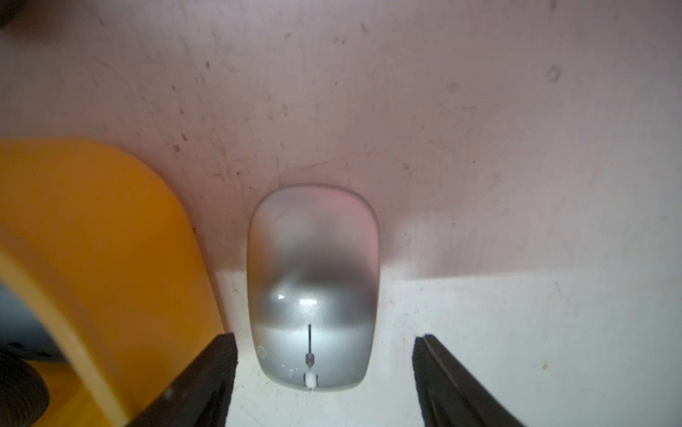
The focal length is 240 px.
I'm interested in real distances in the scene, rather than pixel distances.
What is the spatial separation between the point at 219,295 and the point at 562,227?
170mm

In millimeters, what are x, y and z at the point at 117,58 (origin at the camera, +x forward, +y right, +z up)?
(90, -80, 54)

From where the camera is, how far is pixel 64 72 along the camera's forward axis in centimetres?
9.2

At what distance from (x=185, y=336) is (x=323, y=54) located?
0.11 m

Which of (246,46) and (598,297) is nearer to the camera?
(246,46)

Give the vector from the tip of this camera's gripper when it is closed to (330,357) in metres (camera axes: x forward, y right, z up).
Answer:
(0.010, -0.001, -0.008)

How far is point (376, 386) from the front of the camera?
15.1 cm

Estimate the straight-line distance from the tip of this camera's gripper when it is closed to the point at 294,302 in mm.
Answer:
23

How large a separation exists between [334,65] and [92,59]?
0.09m

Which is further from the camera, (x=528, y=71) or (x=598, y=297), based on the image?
(x=598, y=297)

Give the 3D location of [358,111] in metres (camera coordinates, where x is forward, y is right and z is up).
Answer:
(0.093, 0.011, 0.037)

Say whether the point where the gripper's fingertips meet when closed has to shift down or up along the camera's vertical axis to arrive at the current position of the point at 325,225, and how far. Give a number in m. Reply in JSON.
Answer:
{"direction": "up", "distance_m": 0.046}

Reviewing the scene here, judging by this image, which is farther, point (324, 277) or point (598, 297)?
point (598, 297)

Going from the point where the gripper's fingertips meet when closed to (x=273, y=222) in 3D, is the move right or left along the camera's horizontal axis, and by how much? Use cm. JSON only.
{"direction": "left", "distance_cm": 2.3}

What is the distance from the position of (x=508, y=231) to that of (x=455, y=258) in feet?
0.08

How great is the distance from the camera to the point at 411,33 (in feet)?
0.28

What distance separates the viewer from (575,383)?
0.462ft

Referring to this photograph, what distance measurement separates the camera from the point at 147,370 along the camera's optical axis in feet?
0.25

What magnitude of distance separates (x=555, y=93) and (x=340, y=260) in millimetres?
99

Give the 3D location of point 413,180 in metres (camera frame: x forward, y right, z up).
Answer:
(0.102, 0.035, 0.013)

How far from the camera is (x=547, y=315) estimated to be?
12.4cm

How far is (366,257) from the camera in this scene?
98 mm

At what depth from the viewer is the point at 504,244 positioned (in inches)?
4.39

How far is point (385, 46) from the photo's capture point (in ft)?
0.28
